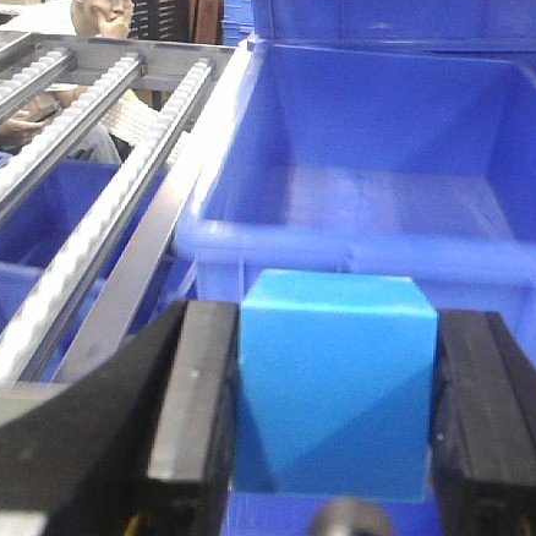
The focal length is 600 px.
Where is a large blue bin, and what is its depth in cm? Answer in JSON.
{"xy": [432, 211], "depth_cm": 74.2}
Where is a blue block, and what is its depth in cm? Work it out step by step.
Pixel: (334, 382)
Opposite edges: (329, 495), (341, 276)
Size in pixels = sqrt((341 - 329)^2 + (495 - 276)^2) = 219 px
Real size ≈ 3.9 cm
Depth = focal length * real size / size in pixels = 600 * 3.9 / 219 = 10.7 cm
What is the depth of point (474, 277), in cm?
39.0
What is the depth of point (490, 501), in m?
0.07
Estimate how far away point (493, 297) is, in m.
0.41
